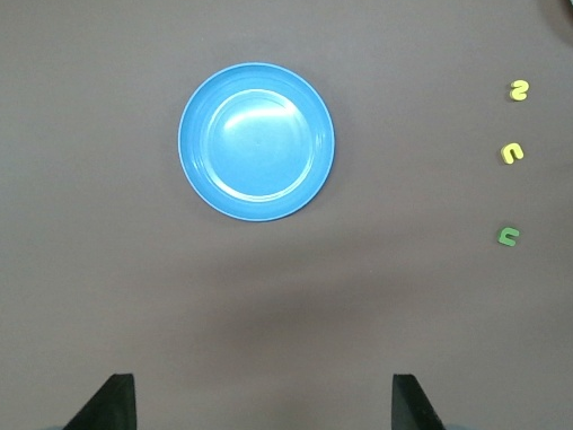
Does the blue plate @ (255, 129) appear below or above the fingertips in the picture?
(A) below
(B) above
B
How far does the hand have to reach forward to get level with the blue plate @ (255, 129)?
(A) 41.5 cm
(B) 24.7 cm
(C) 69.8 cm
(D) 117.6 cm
A
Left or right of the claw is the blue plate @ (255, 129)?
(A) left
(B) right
A
